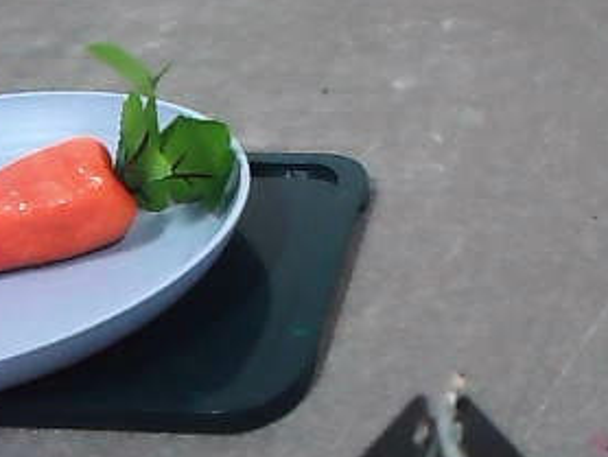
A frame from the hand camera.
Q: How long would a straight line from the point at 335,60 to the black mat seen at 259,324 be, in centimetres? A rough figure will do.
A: 23cm
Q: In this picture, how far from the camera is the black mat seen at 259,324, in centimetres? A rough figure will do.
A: 34cm
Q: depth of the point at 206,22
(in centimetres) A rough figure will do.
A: 59cm
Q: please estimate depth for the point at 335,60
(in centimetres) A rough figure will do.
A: 53cm
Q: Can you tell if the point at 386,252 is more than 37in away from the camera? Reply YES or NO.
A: NO
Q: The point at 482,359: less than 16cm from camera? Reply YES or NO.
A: NO
